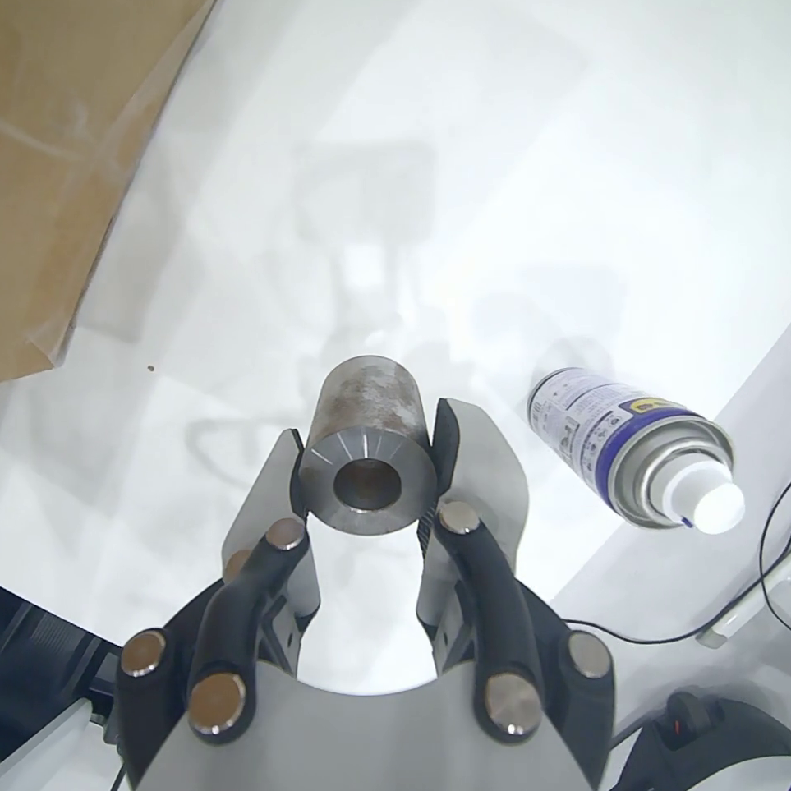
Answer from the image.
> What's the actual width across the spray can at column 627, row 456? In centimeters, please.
Approximately 4.7 cm.
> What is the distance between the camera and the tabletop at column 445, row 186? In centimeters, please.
Approximately 19.1 cm.
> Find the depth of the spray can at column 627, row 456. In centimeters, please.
Approximately 13.9 cm.
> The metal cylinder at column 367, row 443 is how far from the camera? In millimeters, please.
Approximately 100 mm.
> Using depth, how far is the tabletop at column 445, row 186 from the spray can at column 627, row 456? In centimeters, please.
Approximately 14.8 cm.
